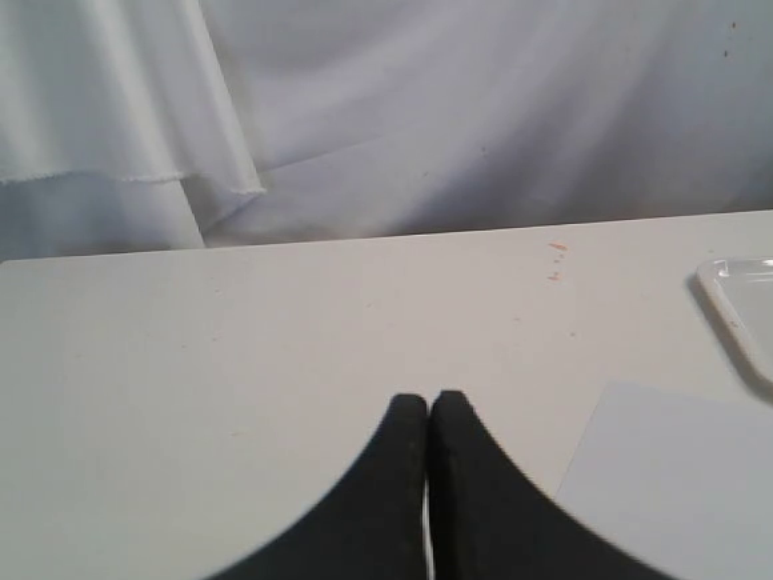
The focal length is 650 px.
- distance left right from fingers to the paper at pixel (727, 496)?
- Probably 16.1 centimetres to the right.
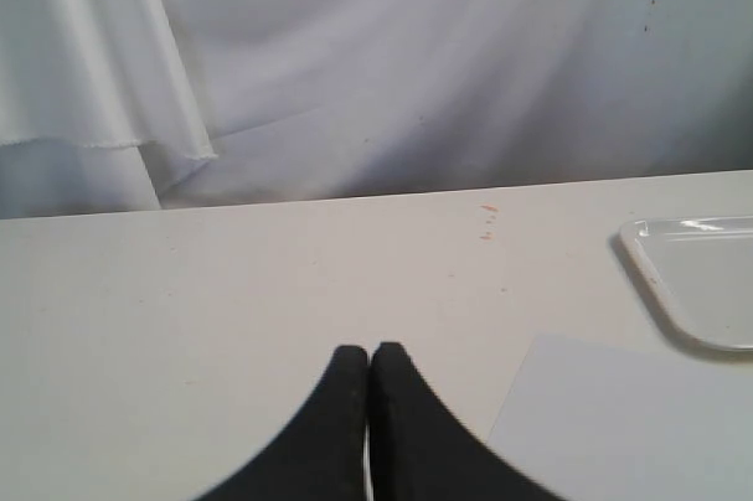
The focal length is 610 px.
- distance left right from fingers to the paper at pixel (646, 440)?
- Probably 16.1 centimetres to the right.
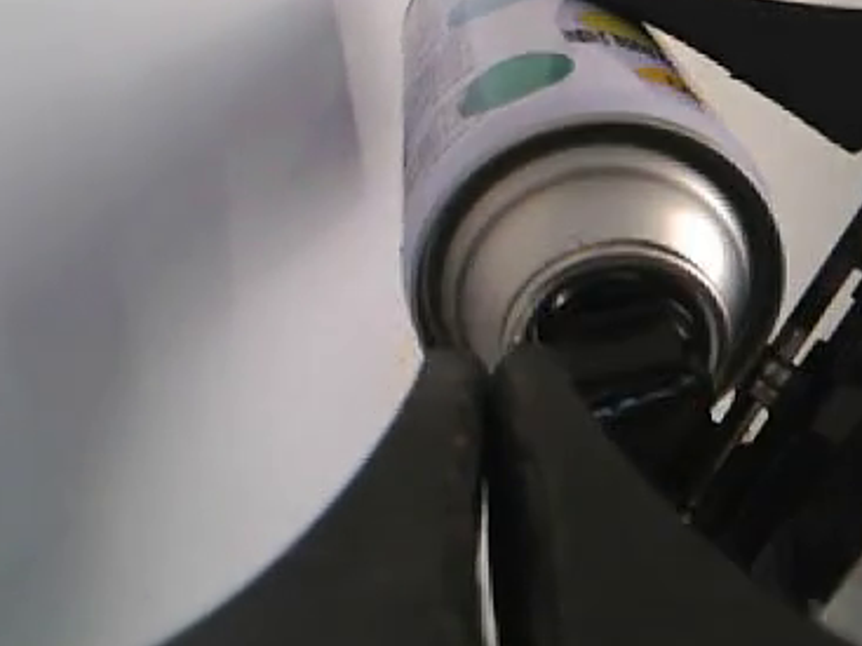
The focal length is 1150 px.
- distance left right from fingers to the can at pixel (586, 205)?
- Probably 1.2 centimetres to the right.
